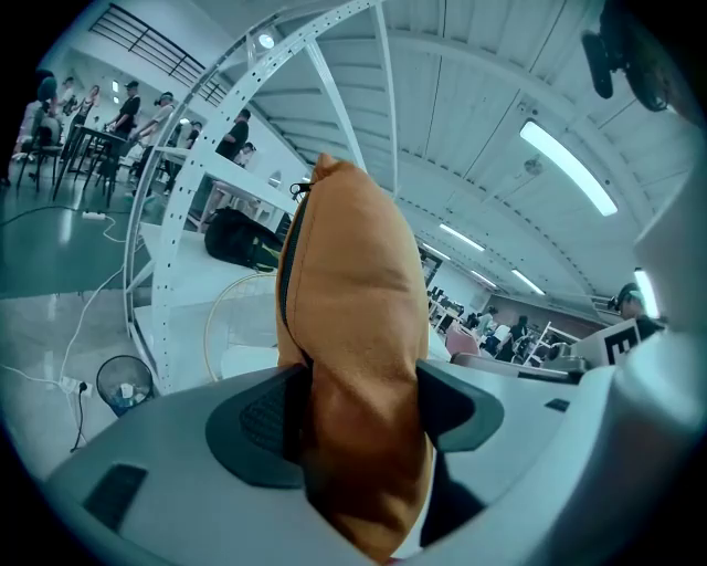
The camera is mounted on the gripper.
**Question:** Check: point <384, 285> nearer than 4 cm to camera? Write 1 for yes and 0 for no.
**Answer:** 0

**Question:** I want to know how far point <356, 367> is from the camera. I need it in cm. Just the number.
**Answer:** 7.4

**Question:** For this image, determine the depth of point <337, 354>. I need it in cm. Just the number.
**Answer:** 7.5

**Question:** Please report the distance between the lens and point <301, 357>. I need it in cm. Just the number.
**Answer:** 8.0

